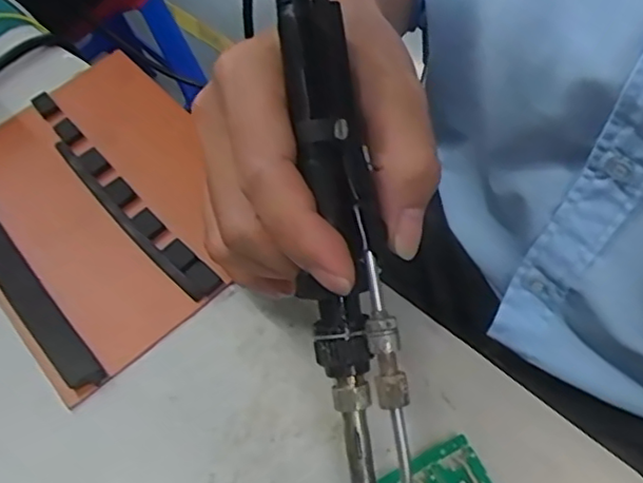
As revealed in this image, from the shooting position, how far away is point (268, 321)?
288 mm

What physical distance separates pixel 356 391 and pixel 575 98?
169 millimetres

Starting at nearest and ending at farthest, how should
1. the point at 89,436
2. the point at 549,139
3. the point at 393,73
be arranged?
the point at 393,73 → the point at 89,436 → the point at 549,139

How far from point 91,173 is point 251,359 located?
13.6 cm

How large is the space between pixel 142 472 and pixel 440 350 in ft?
0.42

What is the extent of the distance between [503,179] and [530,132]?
0.04 meters

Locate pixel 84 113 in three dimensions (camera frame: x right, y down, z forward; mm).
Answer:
(-129, -70, 362)

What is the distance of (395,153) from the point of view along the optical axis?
0.748 feet

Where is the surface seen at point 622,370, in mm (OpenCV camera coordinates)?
(170, 73, 376)

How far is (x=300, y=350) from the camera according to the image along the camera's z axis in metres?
0.28

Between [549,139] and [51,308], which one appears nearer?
[51,308]

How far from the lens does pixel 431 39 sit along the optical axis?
1.273ft

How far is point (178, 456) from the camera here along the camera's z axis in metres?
0.26

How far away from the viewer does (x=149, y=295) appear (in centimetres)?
31.6

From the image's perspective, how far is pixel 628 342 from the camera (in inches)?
13.20

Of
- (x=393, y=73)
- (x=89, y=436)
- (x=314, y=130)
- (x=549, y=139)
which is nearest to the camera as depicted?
(x=314, y=130)

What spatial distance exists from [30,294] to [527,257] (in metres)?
0.26

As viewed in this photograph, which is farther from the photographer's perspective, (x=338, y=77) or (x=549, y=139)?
(x=549, y=139)

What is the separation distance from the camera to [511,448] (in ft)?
0.82

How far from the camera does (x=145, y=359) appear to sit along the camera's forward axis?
287 millimetres

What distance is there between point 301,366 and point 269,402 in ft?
0.07

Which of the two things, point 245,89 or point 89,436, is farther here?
point 89,436

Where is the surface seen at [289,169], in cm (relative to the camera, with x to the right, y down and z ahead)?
(-1.0, -2.3, 21.1)
